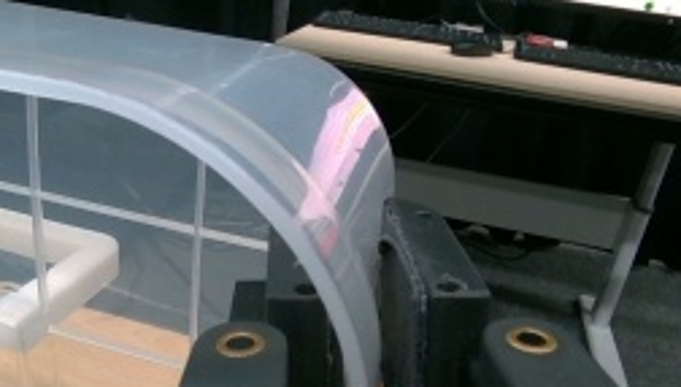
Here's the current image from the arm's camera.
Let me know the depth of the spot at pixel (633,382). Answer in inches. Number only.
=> 60.0
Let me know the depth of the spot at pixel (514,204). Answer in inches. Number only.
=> 64.6
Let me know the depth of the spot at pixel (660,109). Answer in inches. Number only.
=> 41.0
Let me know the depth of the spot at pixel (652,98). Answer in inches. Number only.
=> 43.1
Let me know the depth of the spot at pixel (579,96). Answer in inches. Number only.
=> 41.4
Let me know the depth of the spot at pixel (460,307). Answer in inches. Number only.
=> 3.0
